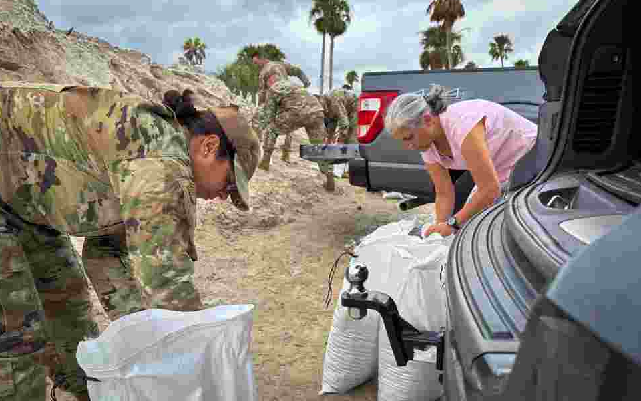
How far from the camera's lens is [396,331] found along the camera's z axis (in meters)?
1.28

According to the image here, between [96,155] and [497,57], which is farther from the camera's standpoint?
[497,57]

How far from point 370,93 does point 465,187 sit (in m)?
1.03

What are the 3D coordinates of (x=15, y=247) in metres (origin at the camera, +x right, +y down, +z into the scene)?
(-0.95, 0.15, 1.43)

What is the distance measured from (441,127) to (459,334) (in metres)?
1.60

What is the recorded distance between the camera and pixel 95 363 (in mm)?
1038

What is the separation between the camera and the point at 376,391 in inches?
83.1

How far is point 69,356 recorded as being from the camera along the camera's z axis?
1.81 meters

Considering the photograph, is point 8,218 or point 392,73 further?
point 392,73

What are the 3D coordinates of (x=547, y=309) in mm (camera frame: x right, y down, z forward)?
(241, 116, 486)

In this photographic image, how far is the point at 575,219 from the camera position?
1004mm

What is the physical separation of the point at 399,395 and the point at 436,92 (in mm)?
1409

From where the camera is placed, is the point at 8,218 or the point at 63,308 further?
the point at 63,308

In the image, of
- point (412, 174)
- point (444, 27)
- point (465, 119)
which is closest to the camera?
point (465, 119)

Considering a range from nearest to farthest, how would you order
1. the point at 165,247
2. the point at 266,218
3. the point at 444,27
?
1. the point at 165,247
2. the point at 266,218
3. the point at 444,27

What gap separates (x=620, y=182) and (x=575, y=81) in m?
0.39

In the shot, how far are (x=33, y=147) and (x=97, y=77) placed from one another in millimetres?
7060

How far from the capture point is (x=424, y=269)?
173 centimetres

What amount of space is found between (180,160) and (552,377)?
1036 millimetres

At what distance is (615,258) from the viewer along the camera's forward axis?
1.55 ft

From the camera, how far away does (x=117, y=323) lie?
104 centimetres

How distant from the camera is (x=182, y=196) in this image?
1202 millimetres

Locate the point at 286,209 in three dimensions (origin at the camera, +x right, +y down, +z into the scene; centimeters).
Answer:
(-42, 11, 556)
